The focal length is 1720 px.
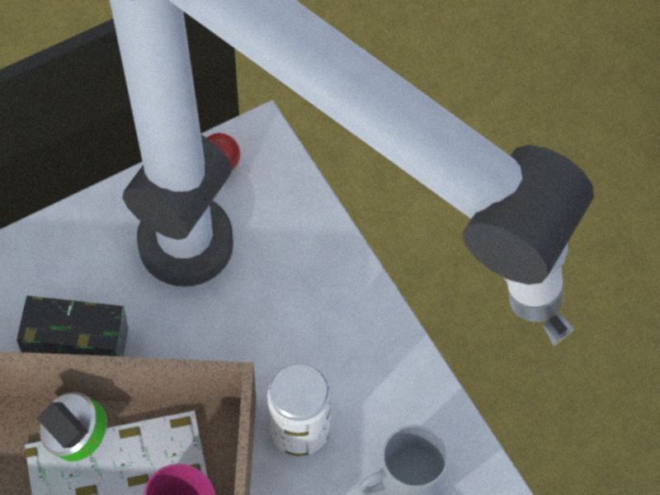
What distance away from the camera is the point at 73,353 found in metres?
2.268

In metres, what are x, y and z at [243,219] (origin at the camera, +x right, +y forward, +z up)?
(-0.121, 2.416, 0.040)

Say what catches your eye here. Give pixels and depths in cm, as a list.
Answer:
- block [62, 425]: 213.4 cm
- jar [299, 409]: 214.0 cm

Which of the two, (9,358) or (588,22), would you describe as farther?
(588,22)

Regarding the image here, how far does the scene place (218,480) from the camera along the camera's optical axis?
2.232 metres

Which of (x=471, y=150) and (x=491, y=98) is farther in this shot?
(x=491, y=98)

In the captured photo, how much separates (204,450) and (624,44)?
5.792 ft

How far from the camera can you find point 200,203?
2.211 meters

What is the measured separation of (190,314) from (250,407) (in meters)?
0.239

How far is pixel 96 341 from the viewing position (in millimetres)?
2249

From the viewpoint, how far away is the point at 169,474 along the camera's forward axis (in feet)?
7.037

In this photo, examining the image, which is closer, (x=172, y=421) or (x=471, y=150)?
(x=471, y=150)

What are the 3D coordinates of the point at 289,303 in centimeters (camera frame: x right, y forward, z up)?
(-5.5, 235.5, -7.6)

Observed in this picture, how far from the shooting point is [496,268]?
1.833 metres

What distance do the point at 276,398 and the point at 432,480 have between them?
0.246 metres

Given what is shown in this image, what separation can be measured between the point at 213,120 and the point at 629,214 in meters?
1.078

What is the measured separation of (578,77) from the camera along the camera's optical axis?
3.625 metres

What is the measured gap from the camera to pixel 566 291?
3.389 meters
